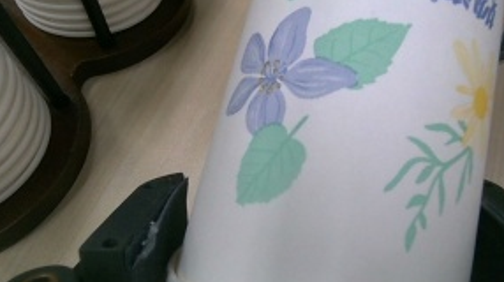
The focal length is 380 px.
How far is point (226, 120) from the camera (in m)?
0.067
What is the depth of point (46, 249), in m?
0.148
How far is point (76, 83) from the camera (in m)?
0.179
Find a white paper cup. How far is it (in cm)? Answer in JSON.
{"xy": [321, 267], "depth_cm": 5.2}
